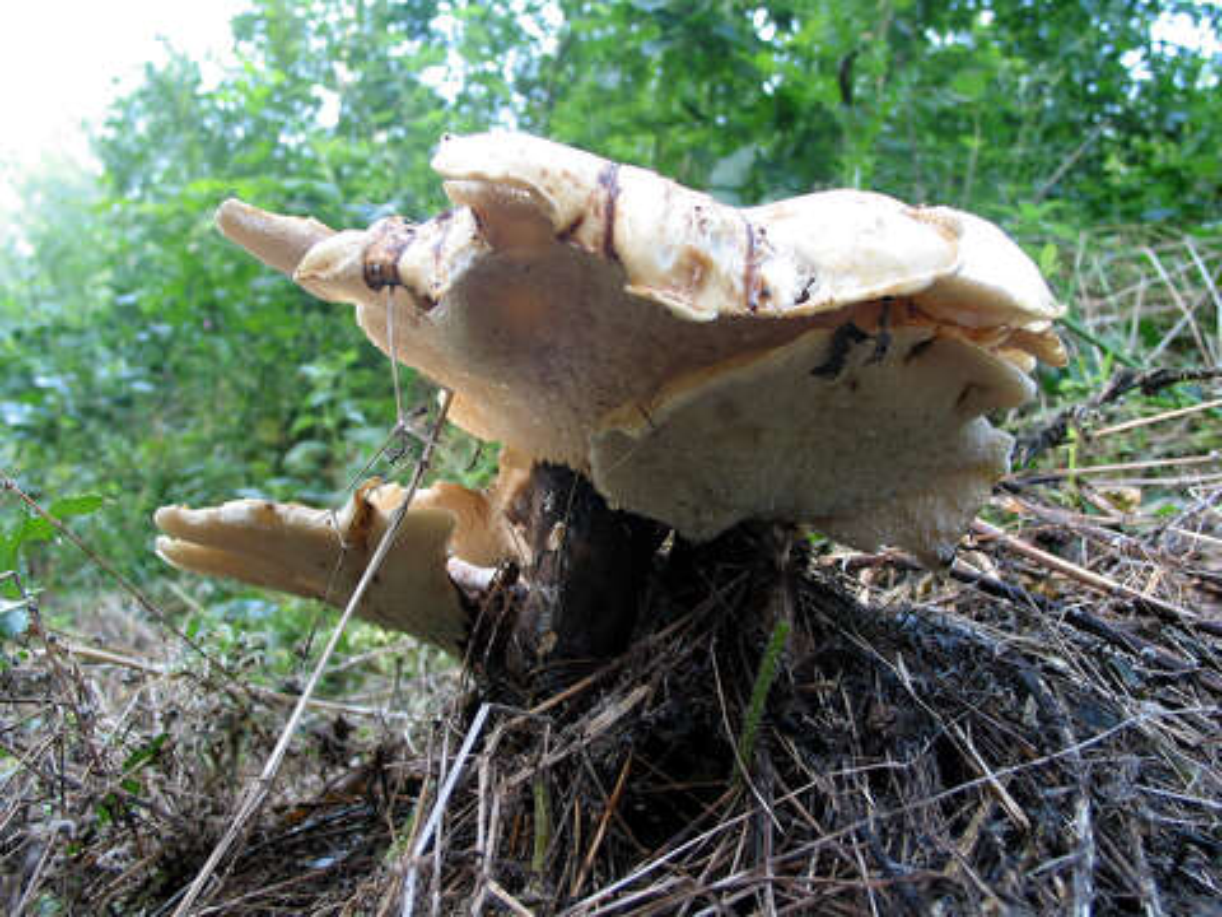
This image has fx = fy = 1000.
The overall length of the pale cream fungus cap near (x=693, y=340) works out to 9.1 in.
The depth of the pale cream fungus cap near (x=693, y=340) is 10.9 in.
